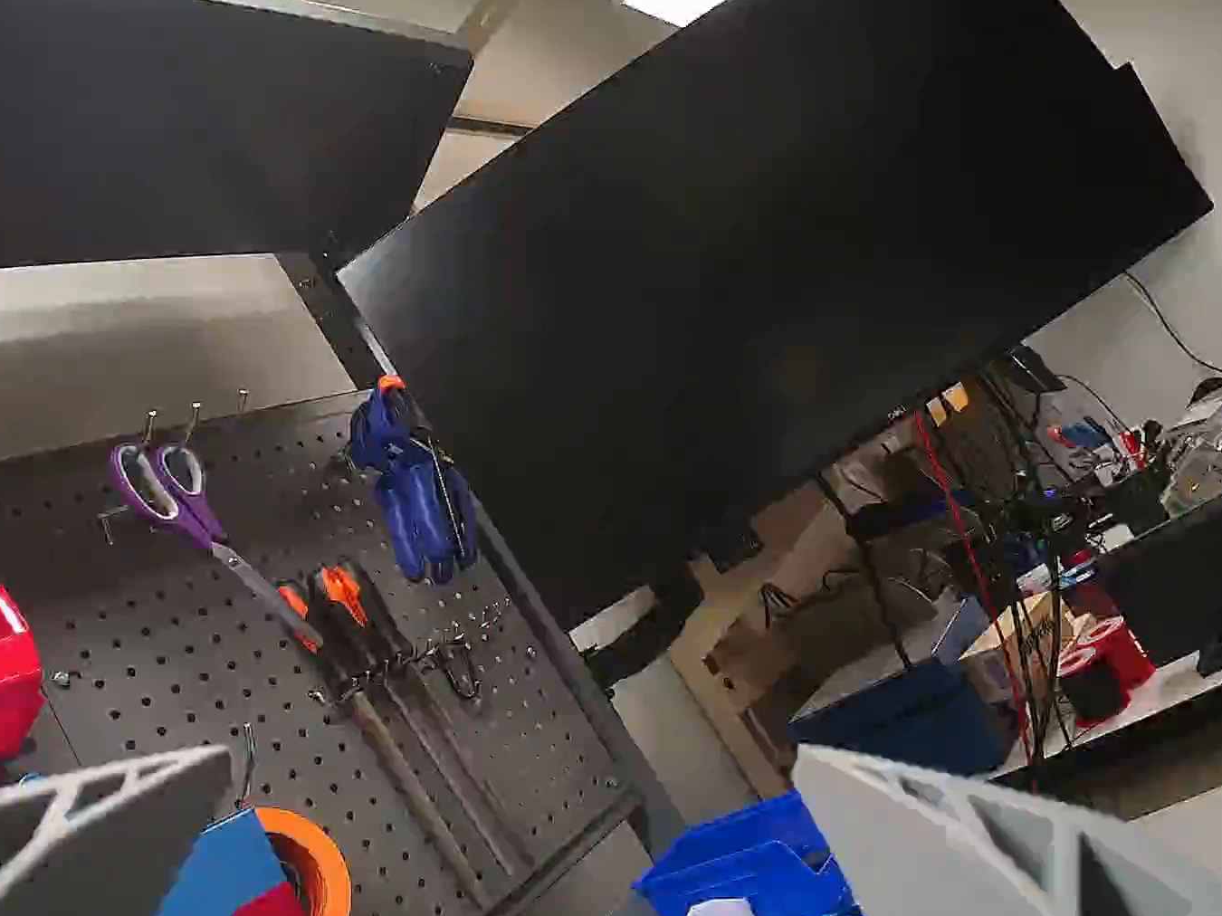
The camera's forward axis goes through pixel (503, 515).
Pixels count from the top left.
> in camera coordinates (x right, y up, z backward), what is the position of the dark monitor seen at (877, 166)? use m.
[0.282, 0.272, -0.647]
